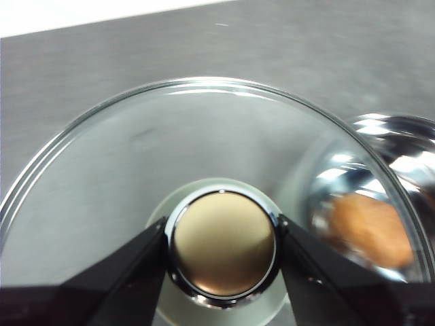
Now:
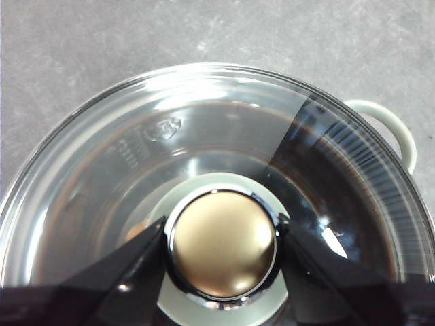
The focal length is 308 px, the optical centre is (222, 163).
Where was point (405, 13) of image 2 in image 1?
out of view
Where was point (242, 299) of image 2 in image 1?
moved
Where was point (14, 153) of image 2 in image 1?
[220, 130]
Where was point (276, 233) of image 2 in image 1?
moved
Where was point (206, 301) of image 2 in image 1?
moved
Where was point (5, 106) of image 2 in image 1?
[218, 97]
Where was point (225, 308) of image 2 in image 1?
moved
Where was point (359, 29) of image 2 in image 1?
out of view
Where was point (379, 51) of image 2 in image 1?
out of view
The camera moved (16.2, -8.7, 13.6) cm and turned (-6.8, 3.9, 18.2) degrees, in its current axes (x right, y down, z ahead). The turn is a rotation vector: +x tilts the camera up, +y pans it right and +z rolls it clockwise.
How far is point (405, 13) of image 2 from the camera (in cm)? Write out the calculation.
Same point in image 1: out of view, so can't triangulate
Depth by eye: about 41.5 cm
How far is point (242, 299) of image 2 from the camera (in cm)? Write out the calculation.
Same point in image 1: it moved, so can't triangulate
Depth by eye: about 11.7 cm
